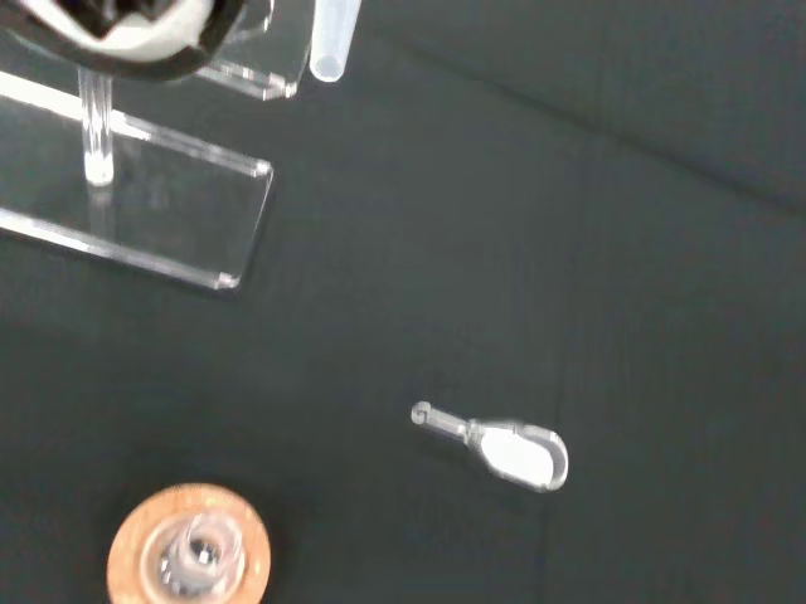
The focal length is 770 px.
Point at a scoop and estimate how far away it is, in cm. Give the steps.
Pixel: (504, 448)
Opposite edges: (410, 411), (569, 470)
Apparent span = √((569 − 410)² + (470 − 411)²) = 170 px
Real span ≈ 11.0 cm
Depth = focal length × real span / apparent span = 770 × 11.0 / 170 = 49.8 cm
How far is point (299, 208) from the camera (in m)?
0.52
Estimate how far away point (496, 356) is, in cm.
52.7
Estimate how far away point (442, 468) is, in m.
0.48
